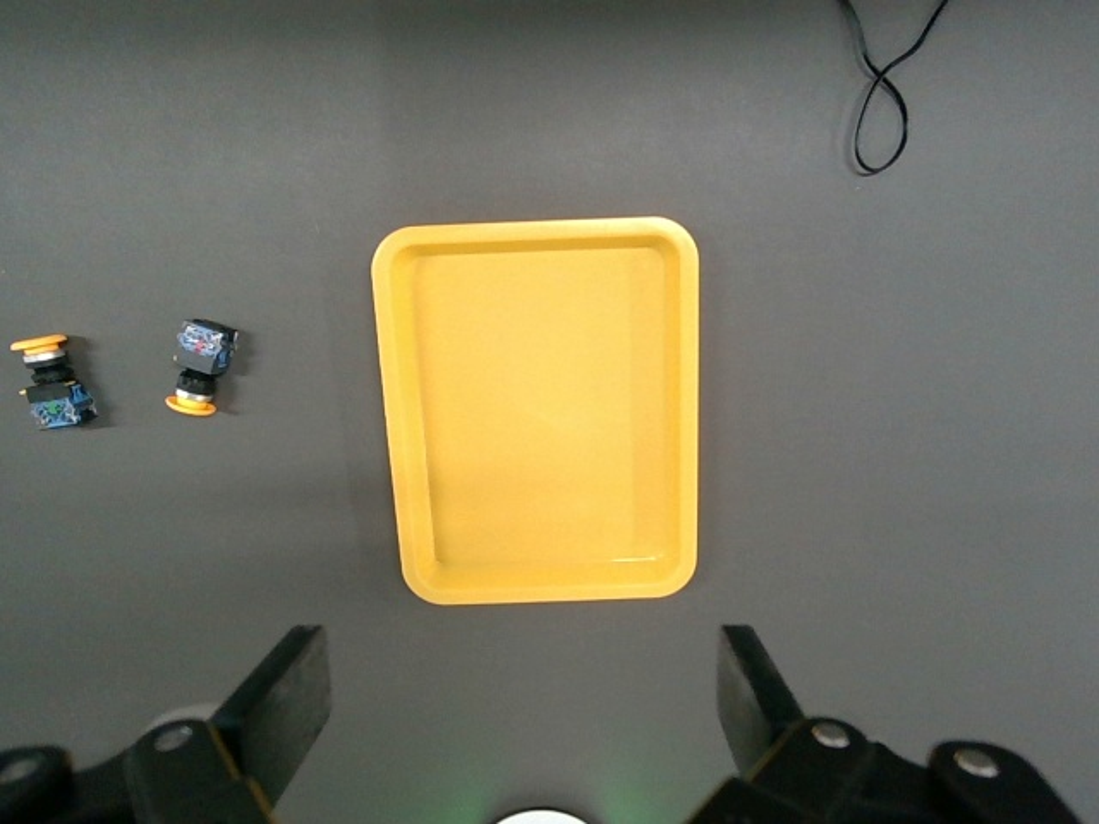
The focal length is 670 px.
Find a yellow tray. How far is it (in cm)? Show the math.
Location: (540, 342)
Opposite edges: (533, 222), (548, 599)
Size in the image = √((548 − 533)² + (599 − 222)²) = 377 px
True size ≈ 33.2 cm
Depth = focal length × true size / size in the image = 670 × 33.2 / 377 = 59.0 cm
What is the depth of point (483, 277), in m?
0.565
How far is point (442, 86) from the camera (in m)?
0.534
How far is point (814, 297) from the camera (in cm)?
56.9
